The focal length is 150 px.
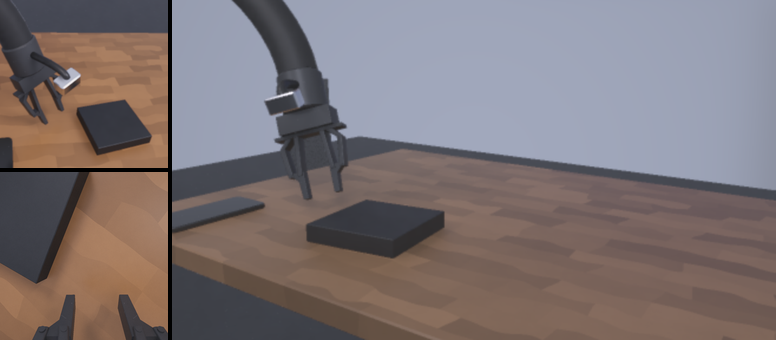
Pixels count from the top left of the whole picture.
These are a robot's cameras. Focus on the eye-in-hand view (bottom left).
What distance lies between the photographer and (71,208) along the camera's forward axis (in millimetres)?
157

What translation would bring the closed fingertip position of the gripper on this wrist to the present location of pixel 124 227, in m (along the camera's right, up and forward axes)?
(0.029, 0.073, 0.012)

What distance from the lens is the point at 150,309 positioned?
156 millimetres

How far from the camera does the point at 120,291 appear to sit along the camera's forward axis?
163 mm

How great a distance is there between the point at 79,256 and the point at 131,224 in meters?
0.07

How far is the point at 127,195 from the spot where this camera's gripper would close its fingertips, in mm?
110

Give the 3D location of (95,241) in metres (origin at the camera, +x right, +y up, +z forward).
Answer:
(0.012, 0.016, 0.164)

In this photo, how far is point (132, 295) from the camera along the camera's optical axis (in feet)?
0.52

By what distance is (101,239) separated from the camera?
6.36 inches

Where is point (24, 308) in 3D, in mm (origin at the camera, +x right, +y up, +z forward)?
(-80, -70, 199)

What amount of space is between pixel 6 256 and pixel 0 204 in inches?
2.21

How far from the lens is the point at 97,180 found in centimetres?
15.6

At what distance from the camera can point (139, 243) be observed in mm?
152

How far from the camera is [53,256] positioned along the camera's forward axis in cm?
17.1

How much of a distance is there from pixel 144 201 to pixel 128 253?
54 mm

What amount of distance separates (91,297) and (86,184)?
0.410 ft

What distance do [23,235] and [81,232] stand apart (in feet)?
0.20

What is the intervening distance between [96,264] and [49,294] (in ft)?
0.23

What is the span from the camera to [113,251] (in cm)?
16.0

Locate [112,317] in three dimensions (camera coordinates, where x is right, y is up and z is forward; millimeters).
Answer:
(32, -69, 168)
